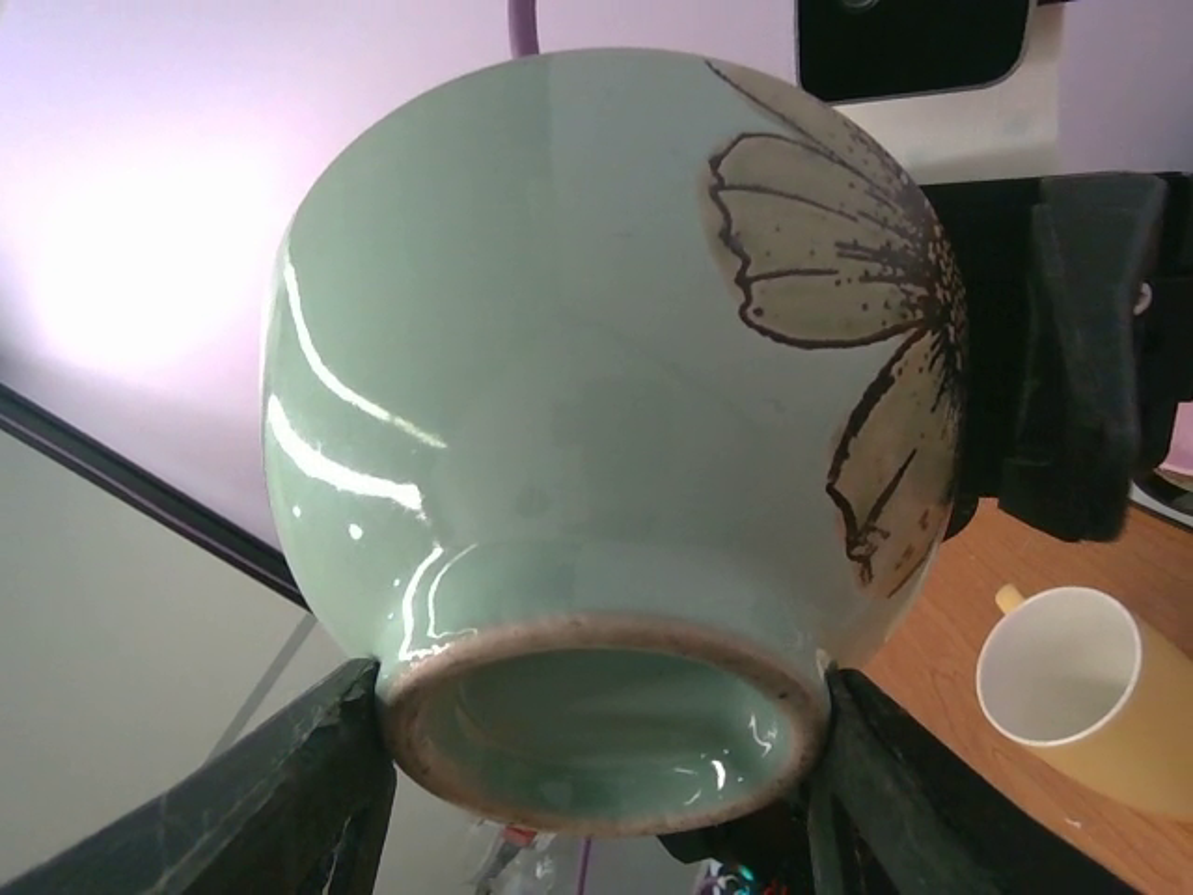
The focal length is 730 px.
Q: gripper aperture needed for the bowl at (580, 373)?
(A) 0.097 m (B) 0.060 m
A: (A) 0.097 m
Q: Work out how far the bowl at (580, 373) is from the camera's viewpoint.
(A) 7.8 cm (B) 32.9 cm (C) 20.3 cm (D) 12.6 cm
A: (A) 7.8 cm
